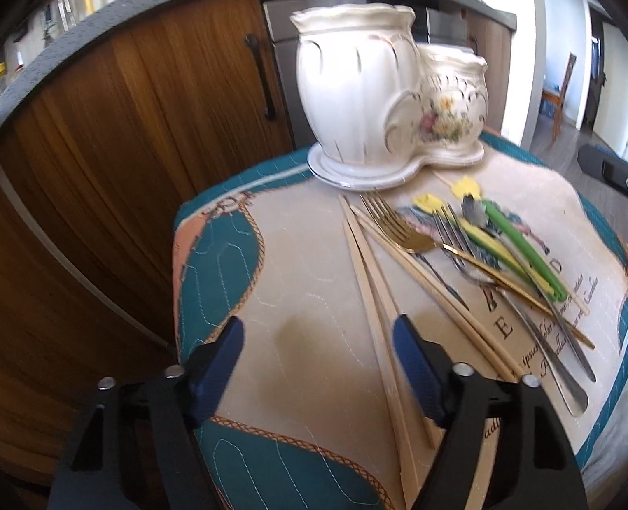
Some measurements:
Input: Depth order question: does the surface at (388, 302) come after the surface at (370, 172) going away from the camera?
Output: no
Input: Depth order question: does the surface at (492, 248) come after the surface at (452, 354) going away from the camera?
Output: yes
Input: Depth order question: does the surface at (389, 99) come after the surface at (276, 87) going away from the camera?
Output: no
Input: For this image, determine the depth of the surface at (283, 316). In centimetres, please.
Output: 14.8 centimetres
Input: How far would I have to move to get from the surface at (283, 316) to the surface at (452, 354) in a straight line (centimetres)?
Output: 10.1 centimetres
